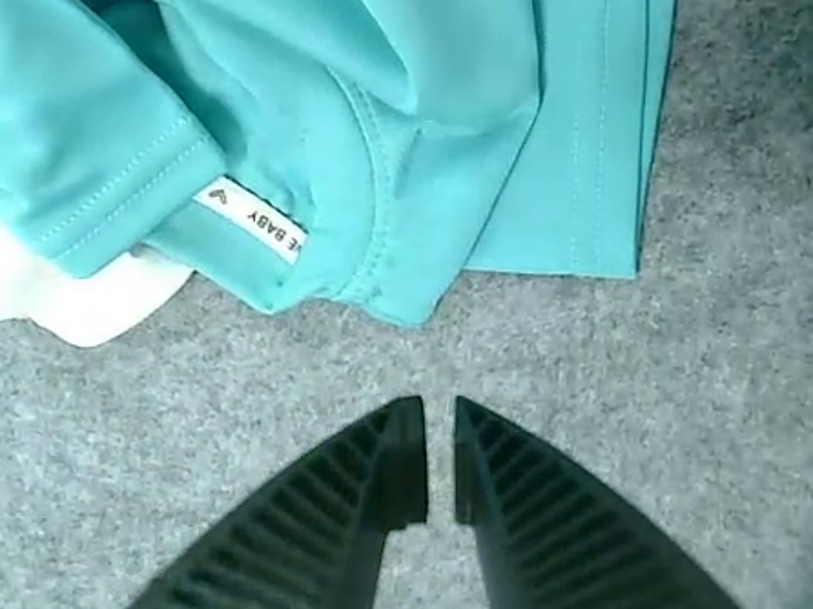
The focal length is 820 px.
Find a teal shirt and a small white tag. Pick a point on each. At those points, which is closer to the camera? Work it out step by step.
Teal shirt: at (409, 37), depth ≈ 19.6 cm
Small white tag: at (226, 197), depth ≈ 23.7 cm
Depths: 19.6 < 23.7
Closer to the camera: teal shirt
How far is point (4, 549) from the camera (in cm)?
28.3
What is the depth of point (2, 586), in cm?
28.6
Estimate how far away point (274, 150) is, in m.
0.231
